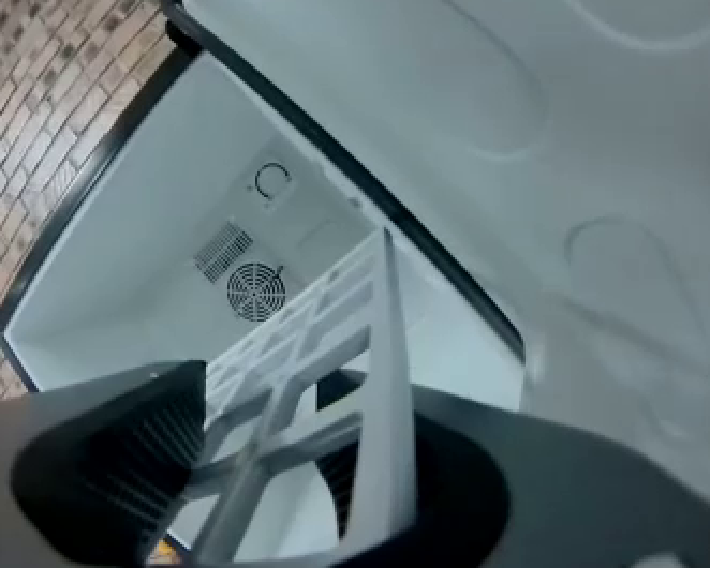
How much farther than pixel x=393, y=82 is pixel x=31, y=118 from the camera?
(1) 7.9 inches
(2) 42.4 inches
(3) 13.9 inches
(4) 24.2 inches

(3) 13.9 inches

How much farther than pixel x=93, y=329 is pixel x=9, y=82 from the camera?
(1) 2.9 inches
(2) 4.9 inches
(3) 8.0 inches

(1) 2.9 inches

How much farther than pixel x=247, y=28 is pixel x=275, y=191 from the camera?
(1) 25.0 inches
(2) 16.9 inches
(3) 11.5 inches

(3) 11.5 inches

Estimate depth: pixel x=393, y=153.
(1) 4.7 inches
(2) 2.4 inches

(1) 4.7 inches

Measure pixel x=9, y=82 to pixel x=93, y=329, straight line.
(1) 30.8 inches
(2) 49.4 inches
(3) 79.1 inches
(4) 126.8 inches

(1) 30.8 inches

Work out how far pixel x=275, y=191 is from pixel x=393, y=82.
(1) 7.7 inches
(2) 12.7 inches
(3) 20.9 inches

(2) 12.7 inches

Measure how far pixel x=247, y=28 and pixel x=393, y=153 are from each other.
(1) 3.3 inches
(2) 1.9 inches
(3) 1.1 inches

(1) 3.3 inches

